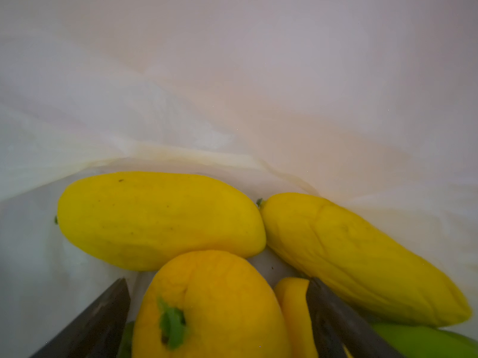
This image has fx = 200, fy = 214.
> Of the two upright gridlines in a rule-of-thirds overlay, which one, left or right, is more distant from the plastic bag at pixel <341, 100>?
left
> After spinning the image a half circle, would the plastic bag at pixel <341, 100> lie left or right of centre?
left
